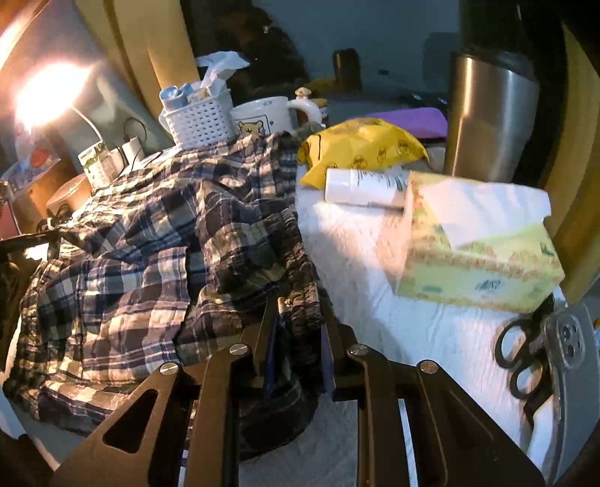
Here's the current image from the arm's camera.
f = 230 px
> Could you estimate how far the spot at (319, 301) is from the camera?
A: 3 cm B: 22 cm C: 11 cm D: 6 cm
C: 11 cm
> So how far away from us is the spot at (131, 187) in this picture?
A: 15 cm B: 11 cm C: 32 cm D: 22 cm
C: 32 cm
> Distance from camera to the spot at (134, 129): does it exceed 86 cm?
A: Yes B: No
B: No
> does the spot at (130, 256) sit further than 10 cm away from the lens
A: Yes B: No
A: Yes
